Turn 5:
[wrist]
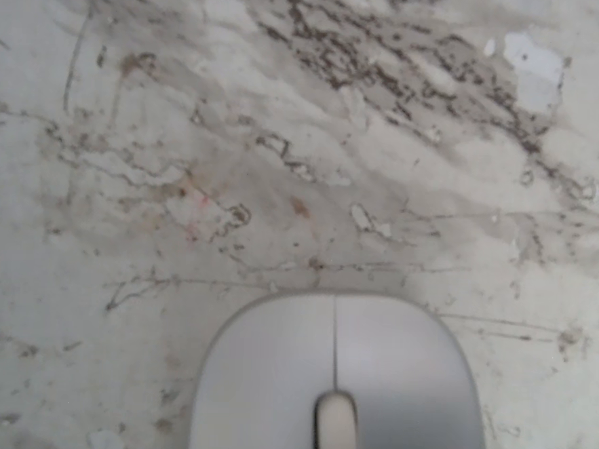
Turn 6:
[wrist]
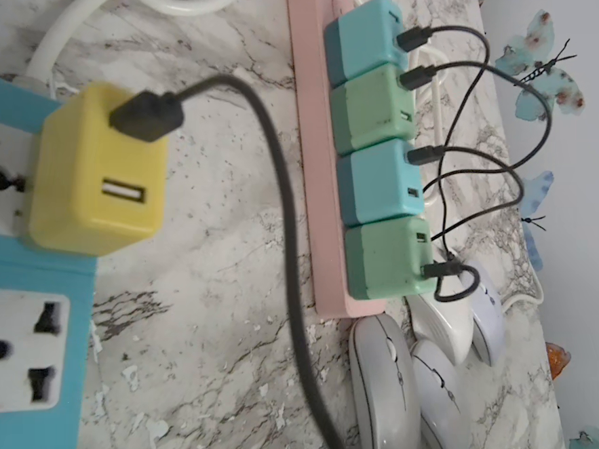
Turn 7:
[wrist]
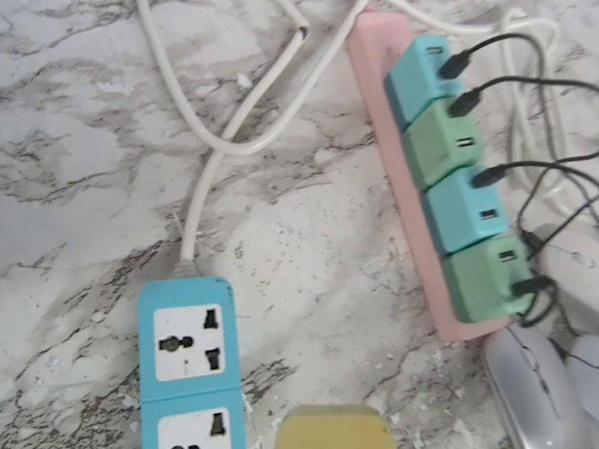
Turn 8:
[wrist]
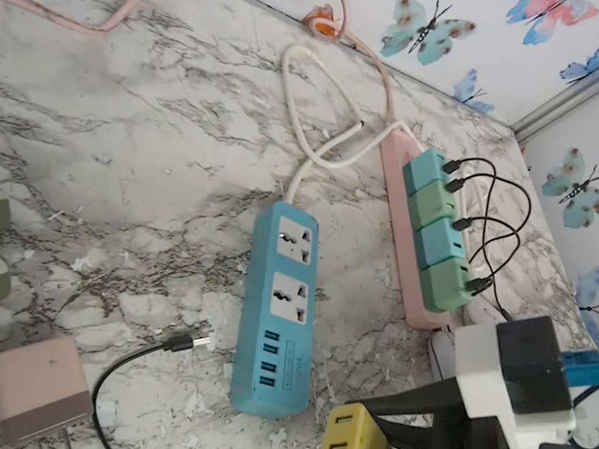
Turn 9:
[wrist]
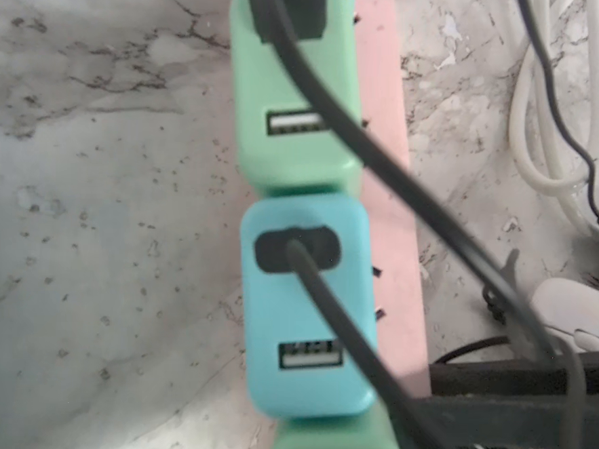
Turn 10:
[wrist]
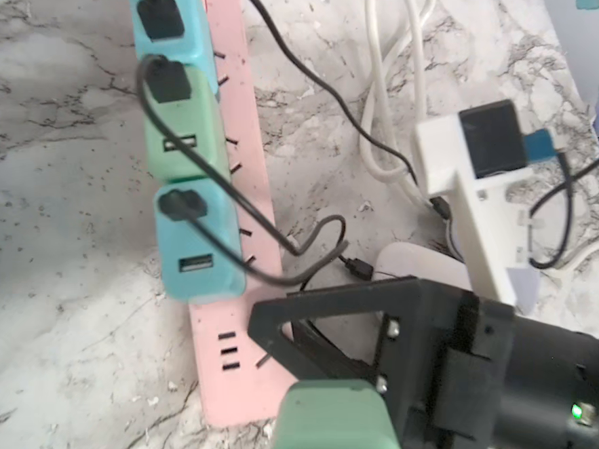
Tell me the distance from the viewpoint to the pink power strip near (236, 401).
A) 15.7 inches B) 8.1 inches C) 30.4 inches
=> B) 8.1 inches
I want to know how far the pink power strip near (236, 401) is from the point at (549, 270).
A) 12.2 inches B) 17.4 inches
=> A) 12.2 inches
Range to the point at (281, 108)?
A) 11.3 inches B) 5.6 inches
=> A) 11.3 inches
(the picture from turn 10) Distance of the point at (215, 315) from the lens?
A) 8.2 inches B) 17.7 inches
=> A) 8.2 inches
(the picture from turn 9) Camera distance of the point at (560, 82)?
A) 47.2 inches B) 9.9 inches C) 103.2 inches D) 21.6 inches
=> B) 9.9 inches
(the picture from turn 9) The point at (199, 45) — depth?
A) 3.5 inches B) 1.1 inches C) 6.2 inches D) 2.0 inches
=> C) 6.2 inches
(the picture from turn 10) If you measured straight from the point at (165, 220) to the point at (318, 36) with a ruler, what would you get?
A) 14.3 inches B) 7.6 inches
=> B) 7.6 inches
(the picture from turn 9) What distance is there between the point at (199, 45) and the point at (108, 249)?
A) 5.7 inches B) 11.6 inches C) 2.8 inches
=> C) 2.8 inches
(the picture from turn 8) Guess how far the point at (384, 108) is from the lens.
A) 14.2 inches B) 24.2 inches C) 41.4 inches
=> B) 24.2 inches
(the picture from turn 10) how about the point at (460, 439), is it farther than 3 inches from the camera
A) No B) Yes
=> B) Yes
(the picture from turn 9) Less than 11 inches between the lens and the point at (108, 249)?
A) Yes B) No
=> A) Yes
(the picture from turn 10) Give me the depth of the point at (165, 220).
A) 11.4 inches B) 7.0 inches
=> B) 7.0 inches
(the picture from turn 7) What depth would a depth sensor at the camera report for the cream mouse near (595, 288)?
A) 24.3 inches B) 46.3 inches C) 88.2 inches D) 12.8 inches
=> D) 12.8 inches
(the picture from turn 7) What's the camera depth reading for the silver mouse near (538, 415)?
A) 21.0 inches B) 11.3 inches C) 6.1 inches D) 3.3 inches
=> B) 11.3 inches
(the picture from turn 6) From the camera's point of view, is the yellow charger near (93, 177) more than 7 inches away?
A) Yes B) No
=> B) No
